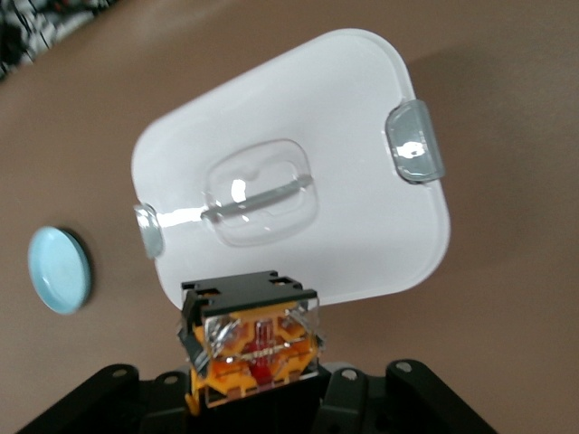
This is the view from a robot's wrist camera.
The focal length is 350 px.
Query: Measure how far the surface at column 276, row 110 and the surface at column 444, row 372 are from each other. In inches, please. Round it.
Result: My estimate is 15 inches.
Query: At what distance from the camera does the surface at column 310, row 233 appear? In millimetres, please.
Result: Its depth is about 332 millimetres.
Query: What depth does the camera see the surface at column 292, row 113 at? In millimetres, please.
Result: I'd estimate 327 millimetres.
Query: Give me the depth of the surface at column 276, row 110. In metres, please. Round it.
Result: 0.33 metres from the camera.
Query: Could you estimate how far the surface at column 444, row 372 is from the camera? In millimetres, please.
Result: About 442 millimetres from the camera.
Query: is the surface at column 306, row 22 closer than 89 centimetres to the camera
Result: yes
